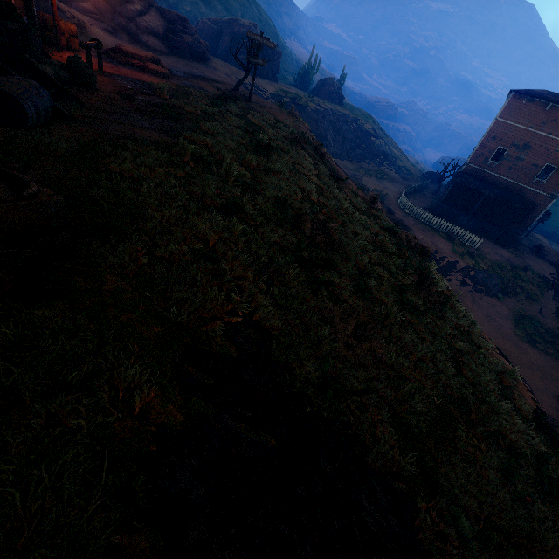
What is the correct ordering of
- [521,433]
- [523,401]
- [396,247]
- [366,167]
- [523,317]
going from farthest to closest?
[366,167], [523,317], [396,247], [523,401], [521,433]

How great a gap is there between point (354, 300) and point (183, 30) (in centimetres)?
3091

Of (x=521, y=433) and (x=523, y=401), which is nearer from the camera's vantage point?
(x=521, y=433)

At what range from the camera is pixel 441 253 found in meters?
22.2

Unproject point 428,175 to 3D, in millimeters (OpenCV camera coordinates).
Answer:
(24027, -16840, 45094)

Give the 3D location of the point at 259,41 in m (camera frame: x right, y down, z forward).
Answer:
(-1.10, -13.38, 15.71)

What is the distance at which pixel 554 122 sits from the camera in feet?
76.2

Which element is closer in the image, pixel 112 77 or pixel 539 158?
pixel 112 77

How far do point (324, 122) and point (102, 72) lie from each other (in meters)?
31.3

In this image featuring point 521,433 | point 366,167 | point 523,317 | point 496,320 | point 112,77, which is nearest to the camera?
point 521,433

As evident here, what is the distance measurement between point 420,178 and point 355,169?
48.4 ft

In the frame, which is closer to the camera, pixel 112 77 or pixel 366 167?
pixel 112 77

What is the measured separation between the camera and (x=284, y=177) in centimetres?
859

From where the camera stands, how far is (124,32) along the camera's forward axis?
73.4 ft

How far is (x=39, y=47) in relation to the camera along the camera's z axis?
311 inches

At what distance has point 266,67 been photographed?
38.8 m

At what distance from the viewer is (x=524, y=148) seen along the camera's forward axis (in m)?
24.7

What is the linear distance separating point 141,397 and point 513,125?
113 ft

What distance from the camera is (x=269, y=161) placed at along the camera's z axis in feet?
30.3

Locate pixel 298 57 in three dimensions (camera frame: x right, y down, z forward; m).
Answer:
(4.69, -55.52, 69.81)

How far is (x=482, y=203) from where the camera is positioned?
27.8 meters

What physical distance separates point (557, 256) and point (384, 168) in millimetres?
22677

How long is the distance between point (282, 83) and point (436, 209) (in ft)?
108
